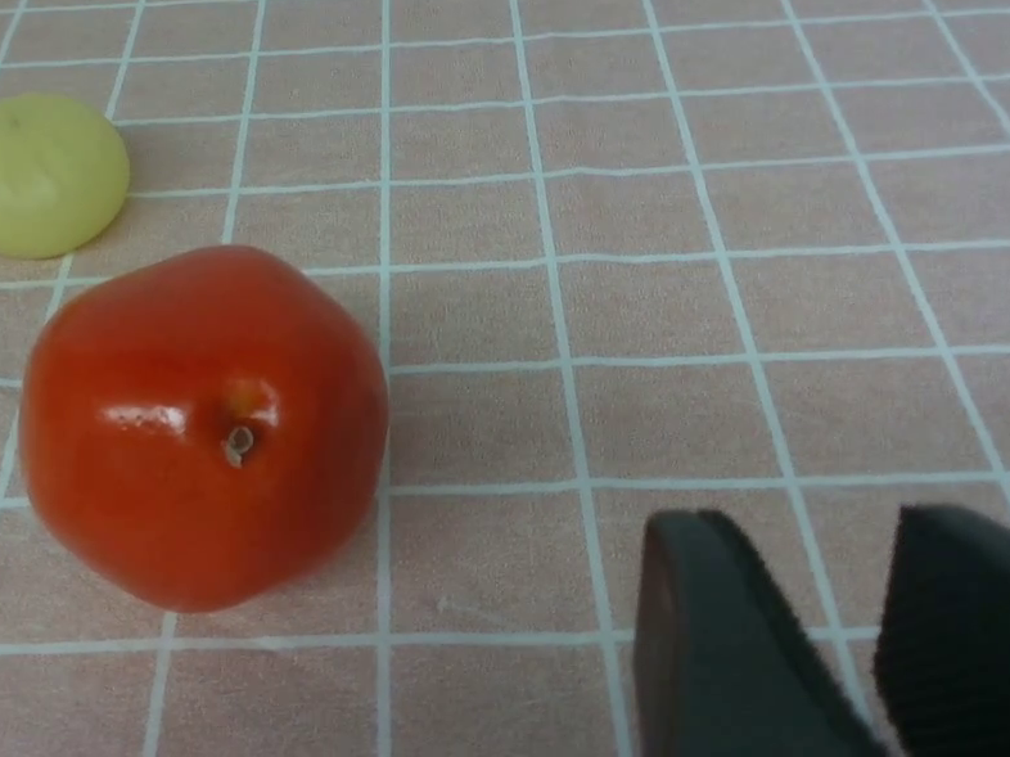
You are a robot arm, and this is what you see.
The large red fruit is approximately 0.077 m in width.
